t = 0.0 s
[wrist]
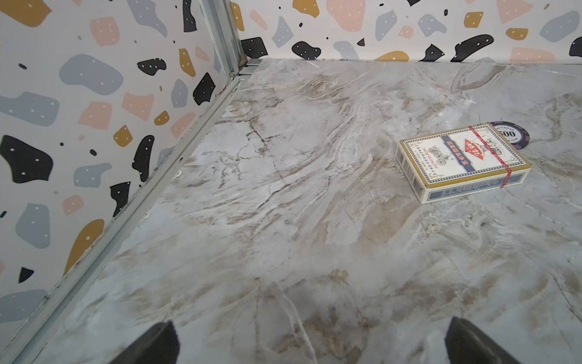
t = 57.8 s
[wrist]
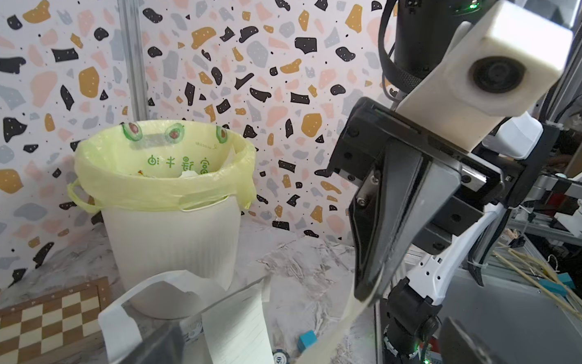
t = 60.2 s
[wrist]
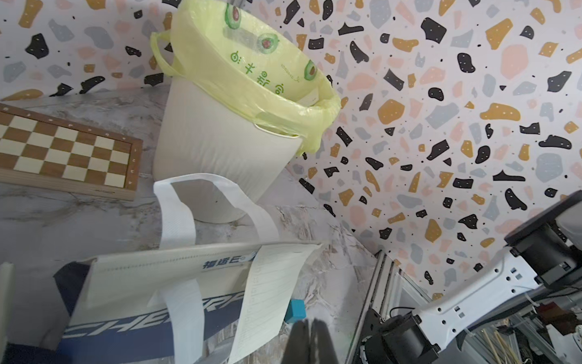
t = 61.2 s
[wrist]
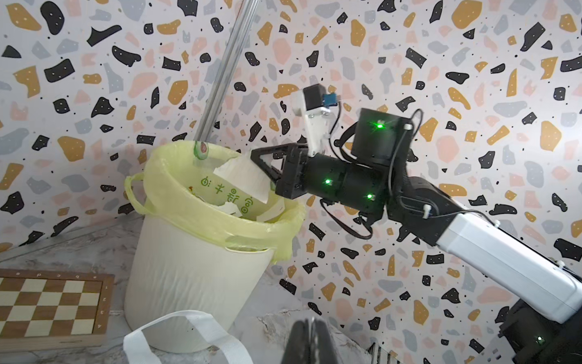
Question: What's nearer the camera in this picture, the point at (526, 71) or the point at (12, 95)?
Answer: the point at (12, 95)

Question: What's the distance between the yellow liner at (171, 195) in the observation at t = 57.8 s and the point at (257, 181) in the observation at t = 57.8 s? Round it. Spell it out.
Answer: forty-three centimetres

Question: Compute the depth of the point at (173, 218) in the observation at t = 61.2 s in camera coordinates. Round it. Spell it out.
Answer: forty-one centimetres

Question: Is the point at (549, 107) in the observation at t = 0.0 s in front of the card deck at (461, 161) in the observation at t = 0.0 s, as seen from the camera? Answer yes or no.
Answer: no

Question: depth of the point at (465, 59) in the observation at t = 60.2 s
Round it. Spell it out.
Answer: fifty-six centimetres

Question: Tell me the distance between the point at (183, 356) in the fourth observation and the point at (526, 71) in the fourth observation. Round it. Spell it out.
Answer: eighty-eight centimetres

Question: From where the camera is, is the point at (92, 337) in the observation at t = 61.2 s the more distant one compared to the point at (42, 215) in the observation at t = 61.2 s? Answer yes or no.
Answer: no

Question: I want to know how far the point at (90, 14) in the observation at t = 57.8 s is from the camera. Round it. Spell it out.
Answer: sixty-four centimetres

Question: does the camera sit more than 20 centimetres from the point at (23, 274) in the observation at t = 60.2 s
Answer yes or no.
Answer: yes

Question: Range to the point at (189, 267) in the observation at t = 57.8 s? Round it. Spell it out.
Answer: fifty centimetres

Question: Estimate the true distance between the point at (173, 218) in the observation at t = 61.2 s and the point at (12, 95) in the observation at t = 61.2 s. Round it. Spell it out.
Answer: thirty-one centimetres

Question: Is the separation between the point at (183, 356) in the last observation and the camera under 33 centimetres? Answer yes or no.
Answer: no

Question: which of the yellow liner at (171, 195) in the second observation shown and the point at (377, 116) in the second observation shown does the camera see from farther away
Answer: the yellow liner at (171, 195) in the second observation shown

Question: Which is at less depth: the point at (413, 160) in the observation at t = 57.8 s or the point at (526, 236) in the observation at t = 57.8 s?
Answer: the point at (413, 160) in the observation at t = 57.8 s

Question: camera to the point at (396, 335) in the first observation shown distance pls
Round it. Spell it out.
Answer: sixteen centimetres

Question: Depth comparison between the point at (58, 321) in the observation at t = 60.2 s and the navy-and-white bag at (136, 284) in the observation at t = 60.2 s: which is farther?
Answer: the point at (58, 321) in the observation at t = 60.2 s

